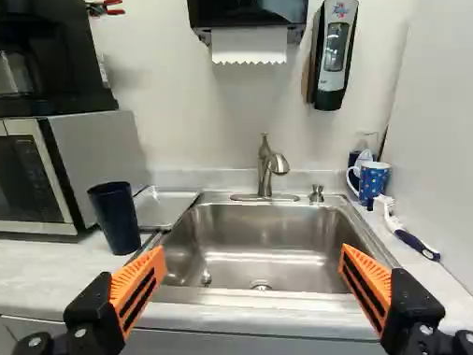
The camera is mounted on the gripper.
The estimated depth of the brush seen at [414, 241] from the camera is 55 cm.
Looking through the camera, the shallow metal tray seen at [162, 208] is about 78 cm away.
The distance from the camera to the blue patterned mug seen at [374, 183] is 73 cm.
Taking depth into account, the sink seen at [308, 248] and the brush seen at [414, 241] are 35 cm apart.
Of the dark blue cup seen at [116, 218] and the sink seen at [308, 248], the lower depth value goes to the dark blue cup.
